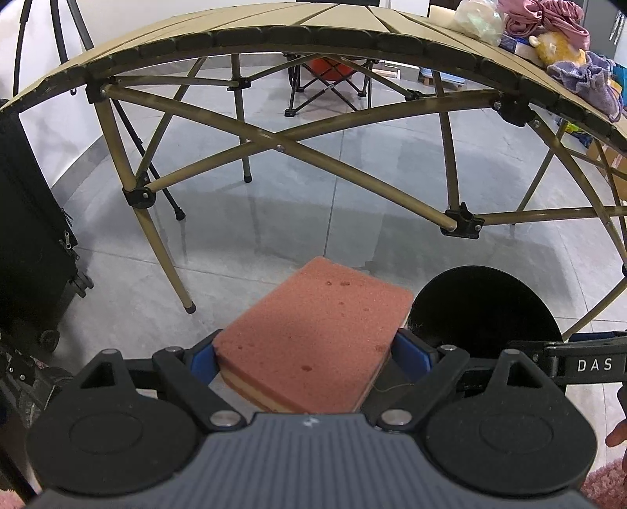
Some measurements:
point (x=365, y=342) distance to camera: 4.8 in
point (x=259, y=44) distance to camera: 5.2 in
point (x=258, y=124) distance to camera: 40.3 in
point (x=253, y=172) distance to camera: 32.7 in
